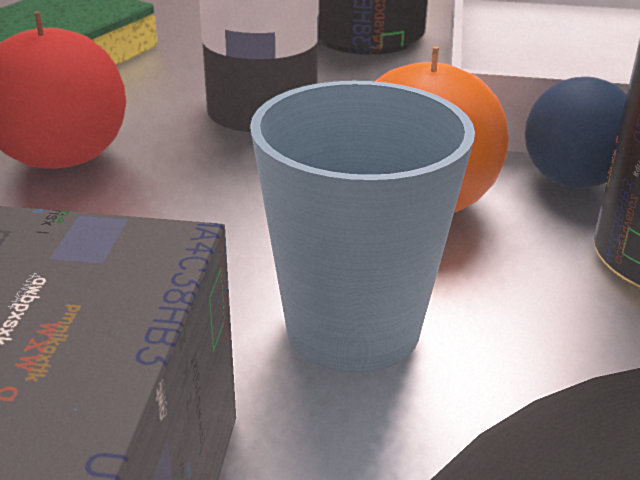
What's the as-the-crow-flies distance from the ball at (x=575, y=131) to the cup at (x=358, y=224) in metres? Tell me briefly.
About 0.159 m.
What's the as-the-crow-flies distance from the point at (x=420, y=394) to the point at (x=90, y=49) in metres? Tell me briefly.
About 0.218 m.
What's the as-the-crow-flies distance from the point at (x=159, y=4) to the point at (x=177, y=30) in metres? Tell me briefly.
About 0.057 m.
